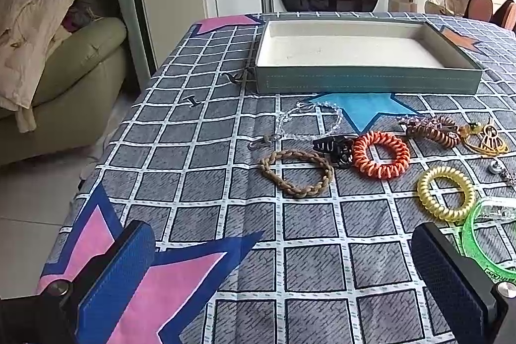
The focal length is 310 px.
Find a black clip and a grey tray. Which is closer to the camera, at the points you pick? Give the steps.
Black clip: at (337, 148), depth ≈ 26.2 cm
Grey tray: at (342, 54), depth ≈ 44.4 cm
Depths: 26.2 < 44.4
Answer: black clip
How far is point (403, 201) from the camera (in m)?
0.223
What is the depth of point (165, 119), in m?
0.337
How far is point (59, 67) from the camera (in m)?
0.832
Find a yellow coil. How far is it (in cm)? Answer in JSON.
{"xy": [450, 215], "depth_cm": 19.8}
